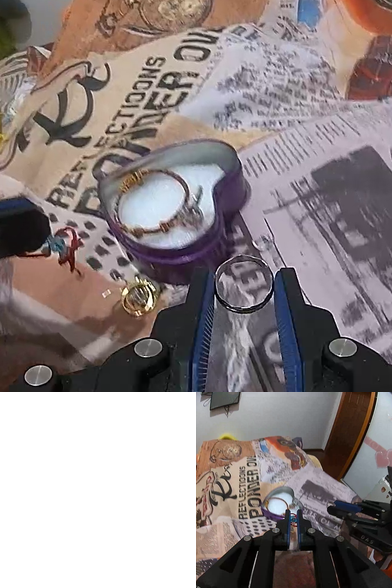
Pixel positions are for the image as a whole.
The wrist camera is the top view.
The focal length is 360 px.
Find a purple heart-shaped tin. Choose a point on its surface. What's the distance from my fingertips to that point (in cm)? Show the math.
Where the fingertips would meet: at (241, 290), depth ≈ 12.9 cm
Purple heart-shaped tin: at (217, 235), depth ≈ 20.1 cm
Ahead = object depth − fingertip depth = 20.1 − 12.9 = 7.2 cm
Right of the fingertips ≈ -1.3 cm
Down from the fingertips ≈ -1.2 cm
Distance = √(ahead² + right² + down²) = √(7.2² + (-1.3)² + (-1.2)²) = 7.4 cm
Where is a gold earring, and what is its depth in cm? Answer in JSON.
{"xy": [140, 301], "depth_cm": 20.3}
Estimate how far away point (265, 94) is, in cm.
32.2
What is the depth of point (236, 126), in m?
0.313
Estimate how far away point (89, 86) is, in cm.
35.8
